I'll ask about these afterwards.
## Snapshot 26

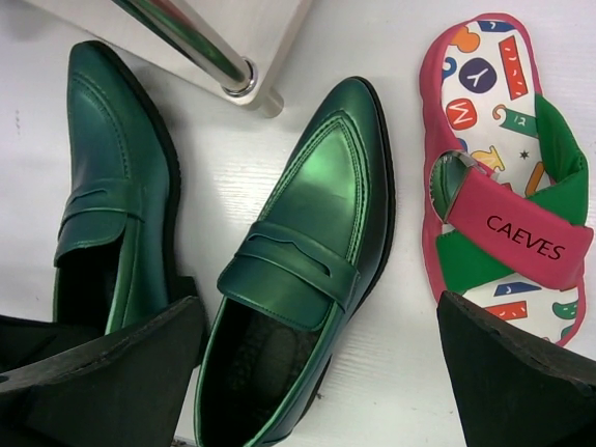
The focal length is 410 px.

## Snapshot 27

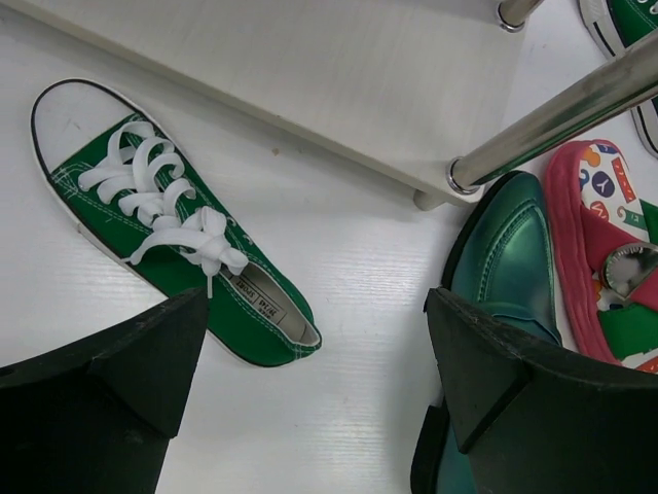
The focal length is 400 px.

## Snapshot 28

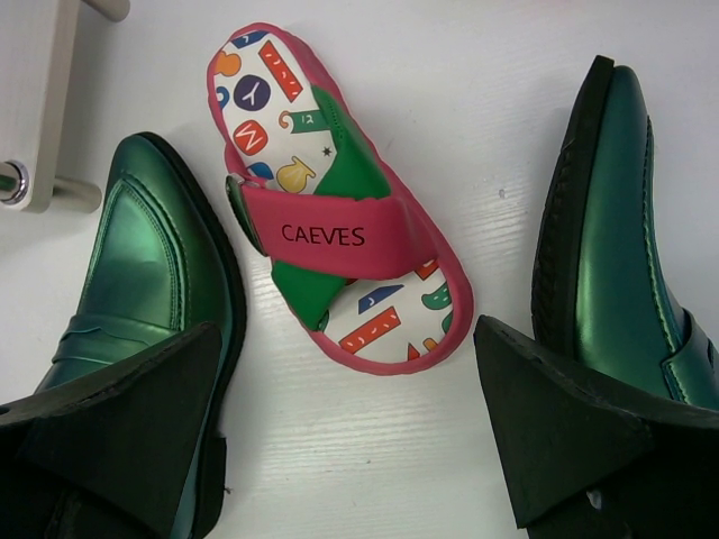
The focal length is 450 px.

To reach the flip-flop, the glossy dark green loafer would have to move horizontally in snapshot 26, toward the right.
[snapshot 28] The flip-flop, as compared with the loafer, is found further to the right in the image.
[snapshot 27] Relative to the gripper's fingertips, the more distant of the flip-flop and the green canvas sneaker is the flip-flop.
